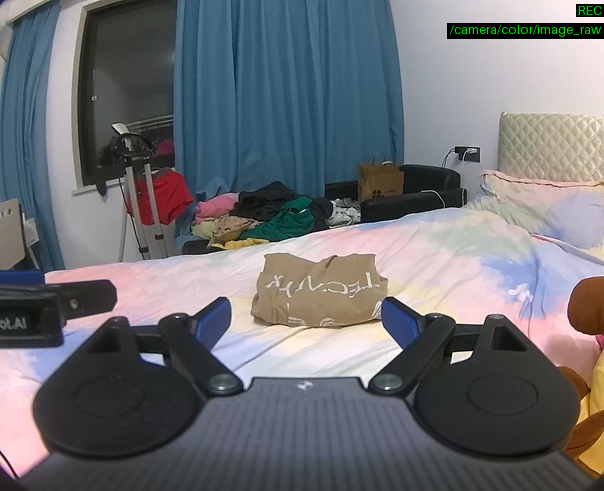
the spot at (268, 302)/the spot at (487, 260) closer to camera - The spot at (268, 302)
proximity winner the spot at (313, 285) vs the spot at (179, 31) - The spot at (313, 285)
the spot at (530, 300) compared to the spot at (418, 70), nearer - The spot at (530, 300)
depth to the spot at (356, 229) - 886 millimeters
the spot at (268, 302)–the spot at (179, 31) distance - 1845 millimeters
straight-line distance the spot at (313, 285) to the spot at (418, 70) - 1980 millimeters
